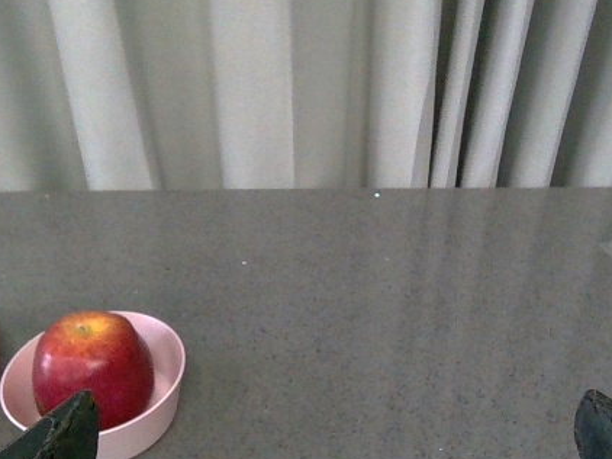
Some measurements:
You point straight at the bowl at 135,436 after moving 10.6 cm left and 20.2 cm down.
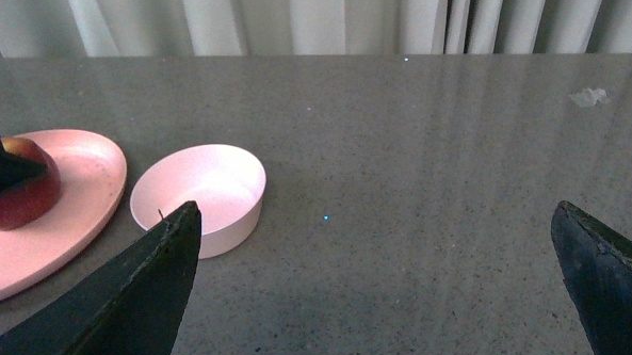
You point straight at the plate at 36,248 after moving 28.5 cm left and 22.4 cm down.
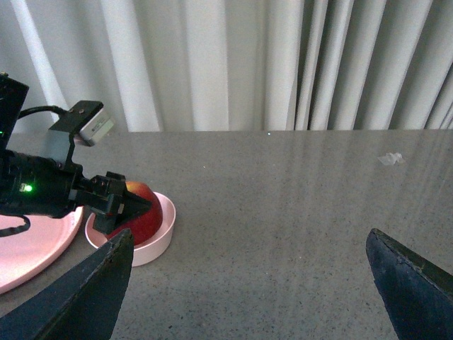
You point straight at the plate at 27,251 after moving 28.9 cm left and 22.2 cm down.
